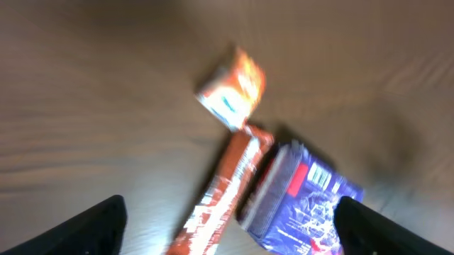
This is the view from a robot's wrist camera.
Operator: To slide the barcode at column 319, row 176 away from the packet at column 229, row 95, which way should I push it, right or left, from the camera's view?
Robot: Right
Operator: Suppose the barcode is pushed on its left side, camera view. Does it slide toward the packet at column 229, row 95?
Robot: No
